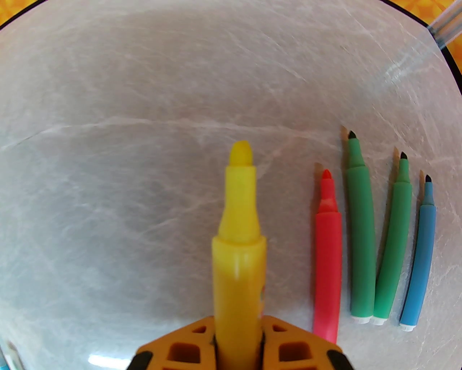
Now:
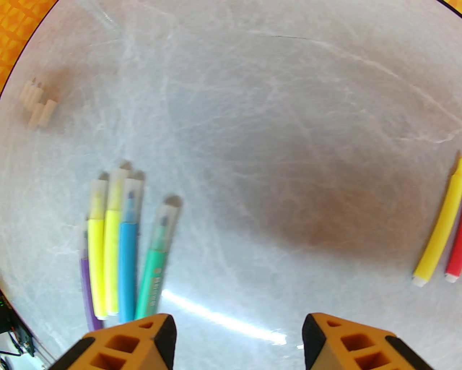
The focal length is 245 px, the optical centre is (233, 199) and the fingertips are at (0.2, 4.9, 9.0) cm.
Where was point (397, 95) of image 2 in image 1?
[147, 153]
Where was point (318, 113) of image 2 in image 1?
[55, 236]
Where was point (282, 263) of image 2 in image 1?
out of view
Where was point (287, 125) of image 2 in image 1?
[36, 263]
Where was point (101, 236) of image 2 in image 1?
out of view
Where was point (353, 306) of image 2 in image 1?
out of view
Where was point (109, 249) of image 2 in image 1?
out of view
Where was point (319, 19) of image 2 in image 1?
[56, 91]
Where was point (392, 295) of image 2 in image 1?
out of view
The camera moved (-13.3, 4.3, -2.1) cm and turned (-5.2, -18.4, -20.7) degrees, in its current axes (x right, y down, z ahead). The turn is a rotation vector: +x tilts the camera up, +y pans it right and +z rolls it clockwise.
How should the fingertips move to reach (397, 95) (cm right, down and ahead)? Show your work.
In image 1: (147, 153)
Lens distortion: too large to triangulate
Depth by eye ≈ 15.5 cm
Right of the camera ≈ 14.0 cm
Down from the camera ≈ -8.9 cm
From the fingertips = (right, down, depth) - fingertips = (14.0, -8.9, 15.5) - (0.2, 4.9, 9.0) = (13.8, -13.8, 6.5) cm
Between the fingers? no
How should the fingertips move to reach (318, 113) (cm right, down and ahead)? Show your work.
In image 1: (55, 236)
Lens distortion: too large to triangulate
Depth by eye ≈ 16.8 cm
Right of the camera ≈ 6.4 cm
Down from the camera ≈ -6.5 cm
From the fingertips = (right, down, depth) - fingertips = (6.4, -6.5, 16.8) - (0.2, 4.9, 9.0) = (6.2, -11.4, 7.8) cm
Between the fingers? no
